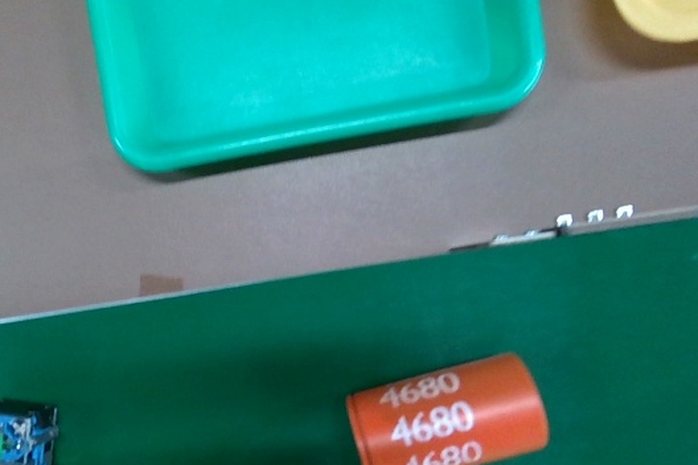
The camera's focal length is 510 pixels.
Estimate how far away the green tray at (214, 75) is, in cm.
29.3
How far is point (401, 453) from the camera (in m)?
0.224
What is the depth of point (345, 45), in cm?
31.0
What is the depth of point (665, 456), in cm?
25.0
